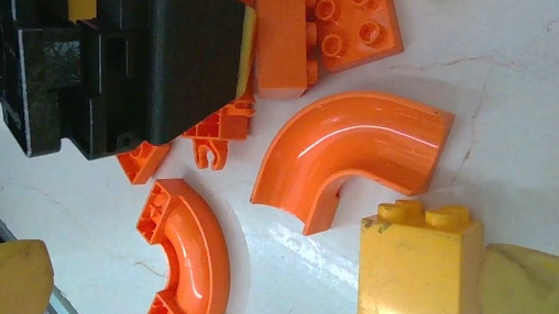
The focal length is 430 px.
Which direction of camera yaw, left or right, would bring the orange arch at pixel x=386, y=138 closer to the middle of the image? right
Should the operator aim the camera further right or left to push the orange arch out of the frame sooner? left
